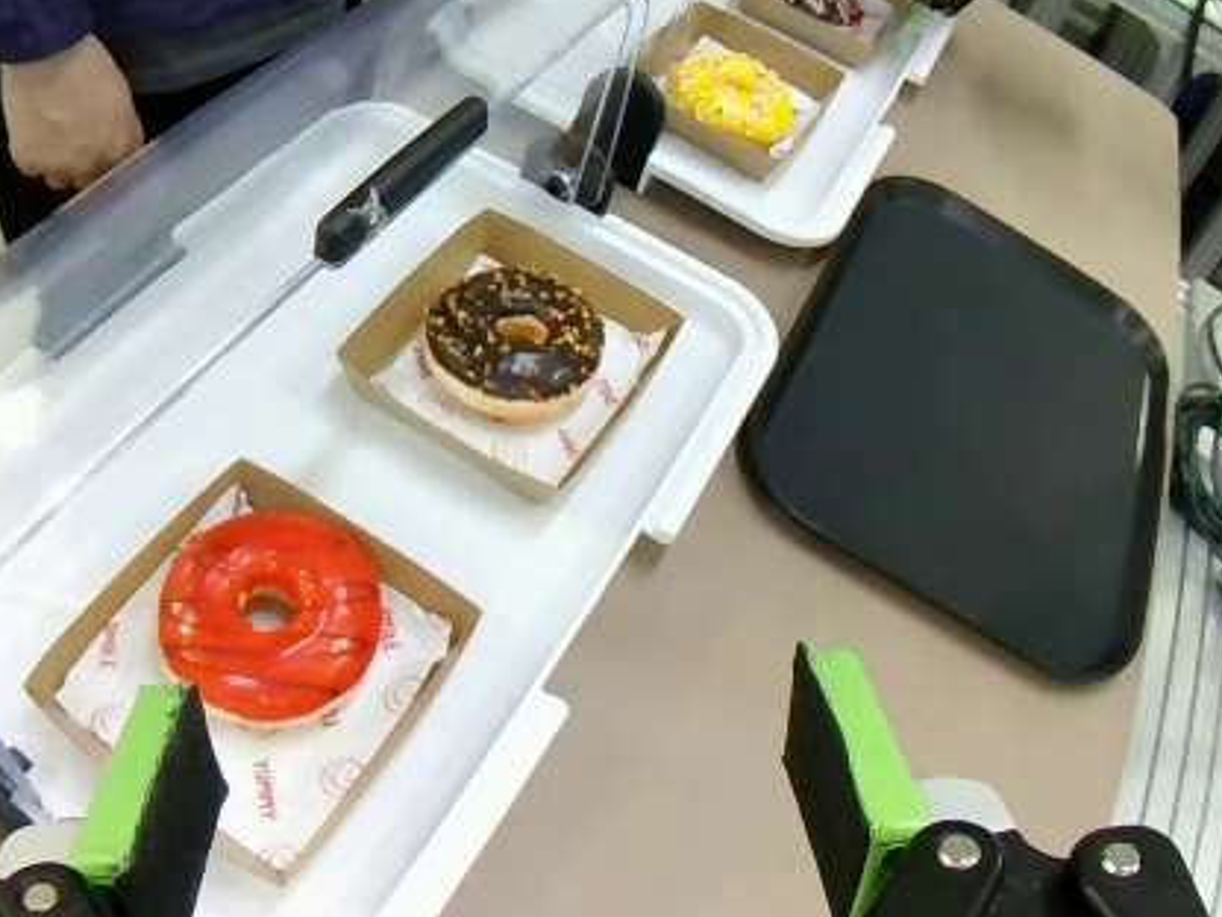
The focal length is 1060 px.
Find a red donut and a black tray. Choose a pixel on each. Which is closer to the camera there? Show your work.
Red donut: pixel (259, 677), depth ≈ 40.5 cm
Black tray: pixel (959, 415), depth ≈ 58.7 cm
Compare the depths: 40.5 < 58.7
Answer: red donut
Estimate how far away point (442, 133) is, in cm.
35.3
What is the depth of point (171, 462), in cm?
49.2
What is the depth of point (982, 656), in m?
0.496
